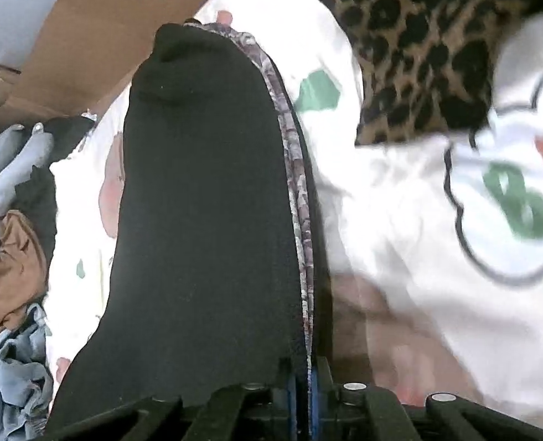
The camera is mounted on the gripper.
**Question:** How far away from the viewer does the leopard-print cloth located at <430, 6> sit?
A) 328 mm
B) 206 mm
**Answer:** B) 206 mm

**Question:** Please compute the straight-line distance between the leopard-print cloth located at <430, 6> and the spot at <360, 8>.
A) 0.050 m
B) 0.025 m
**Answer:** A) 0.050 m

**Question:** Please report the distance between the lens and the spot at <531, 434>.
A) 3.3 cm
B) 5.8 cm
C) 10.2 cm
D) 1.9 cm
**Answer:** B) 5.8 cm

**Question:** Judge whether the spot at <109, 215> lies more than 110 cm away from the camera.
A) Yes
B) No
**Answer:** B) No

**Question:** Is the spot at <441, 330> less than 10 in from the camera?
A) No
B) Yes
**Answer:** B) Yes

